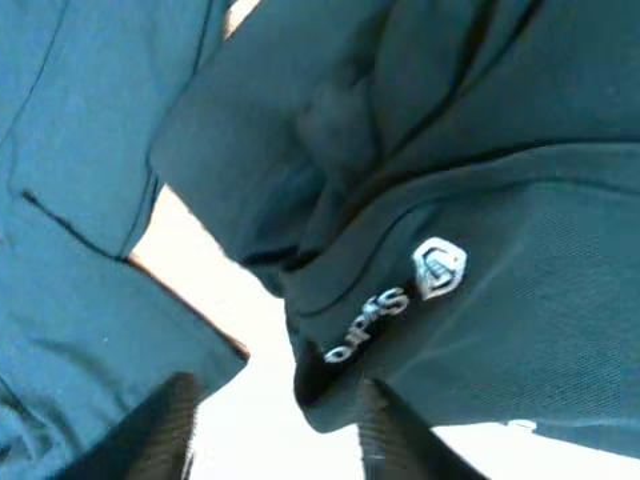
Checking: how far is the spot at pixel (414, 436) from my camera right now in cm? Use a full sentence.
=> In camera coordinates, the spot at pixel (414, 436) has a depth of 6.7 cm.
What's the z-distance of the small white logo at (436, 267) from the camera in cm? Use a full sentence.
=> The camera sees the small white logo at (436, 267) at a depth of 13.1 cm.
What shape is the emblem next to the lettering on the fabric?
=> It is roughly a shield or polygon shape with angular sides.
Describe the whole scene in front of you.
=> Dark teal pieces of fabric that look like clothing lie on a bright white surface. The piece on the right is bunched up and has white lettering and a white emblem, while the piece on the left is plainer with visible seams. The blurry dark fingers of my gripper reach in from the bottom edge.
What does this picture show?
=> It shows dark blue-green fabric items, probably clothing, lying on a white surface, with the tips of my gripper at the bottom edge.
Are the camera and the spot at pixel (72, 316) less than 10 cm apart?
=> No.
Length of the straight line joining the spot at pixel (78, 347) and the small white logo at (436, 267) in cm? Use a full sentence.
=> The Euclidean distance from the spot at pixel (78, 347) to the small white logo at (436, 267) measures 22.1 cm.
